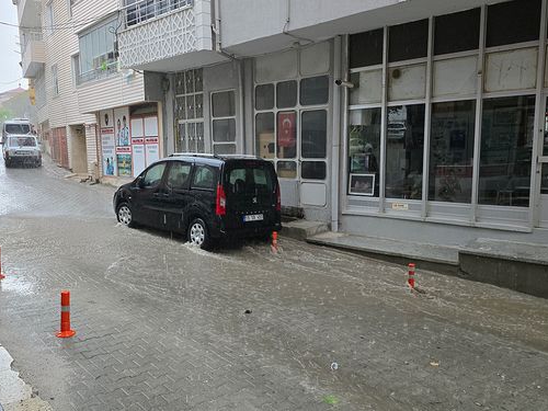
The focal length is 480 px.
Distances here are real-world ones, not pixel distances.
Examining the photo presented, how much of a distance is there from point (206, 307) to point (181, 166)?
4216 millimetres

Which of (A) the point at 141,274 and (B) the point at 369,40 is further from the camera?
(B) the point at 369,40

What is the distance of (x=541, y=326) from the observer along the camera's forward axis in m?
5.61

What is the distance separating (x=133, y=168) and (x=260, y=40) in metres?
9.69

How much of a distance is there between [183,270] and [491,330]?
439 centimetres

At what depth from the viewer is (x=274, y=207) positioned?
9.30 m

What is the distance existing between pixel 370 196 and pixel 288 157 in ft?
8.26

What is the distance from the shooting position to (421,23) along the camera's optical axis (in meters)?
8.75

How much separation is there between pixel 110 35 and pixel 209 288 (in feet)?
47.3

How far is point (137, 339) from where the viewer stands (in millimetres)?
4772

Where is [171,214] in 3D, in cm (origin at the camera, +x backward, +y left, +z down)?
(-945, 206, 18)

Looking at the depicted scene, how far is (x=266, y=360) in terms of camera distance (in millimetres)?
4414

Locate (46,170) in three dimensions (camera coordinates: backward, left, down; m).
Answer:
(-26.54, 13.04, -2.01)

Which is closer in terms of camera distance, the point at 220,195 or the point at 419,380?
the point at 419,380

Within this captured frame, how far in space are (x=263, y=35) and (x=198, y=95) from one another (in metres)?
4.46

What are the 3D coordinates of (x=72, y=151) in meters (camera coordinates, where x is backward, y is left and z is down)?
(-25.03, 10.84, -2.89)

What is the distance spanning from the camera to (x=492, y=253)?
6982 mm

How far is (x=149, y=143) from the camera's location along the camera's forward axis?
16653 millimetres

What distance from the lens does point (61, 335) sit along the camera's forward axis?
471cm

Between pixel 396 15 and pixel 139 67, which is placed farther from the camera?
pixel 139 67

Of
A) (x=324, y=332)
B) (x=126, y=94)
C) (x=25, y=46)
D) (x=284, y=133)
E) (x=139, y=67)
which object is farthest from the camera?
(x=25, y=46)

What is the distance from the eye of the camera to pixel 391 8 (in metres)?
7.88

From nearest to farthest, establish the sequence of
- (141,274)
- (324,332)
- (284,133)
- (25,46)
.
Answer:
1. (324,332)
2. (141,274)
3. (284,133)
4. (25,46)
